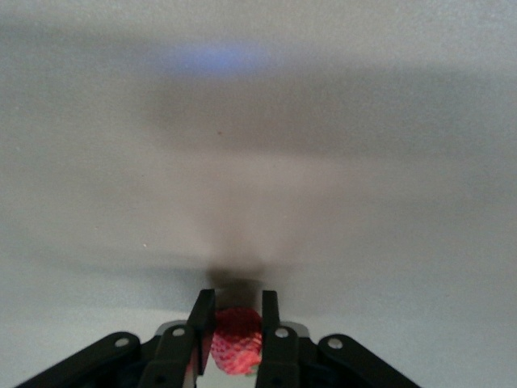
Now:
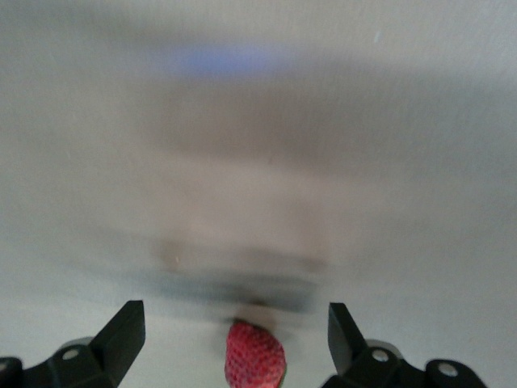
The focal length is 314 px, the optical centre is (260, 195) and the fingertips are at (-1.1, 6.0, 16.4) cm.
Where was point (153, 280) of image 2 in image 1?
[144, 277]
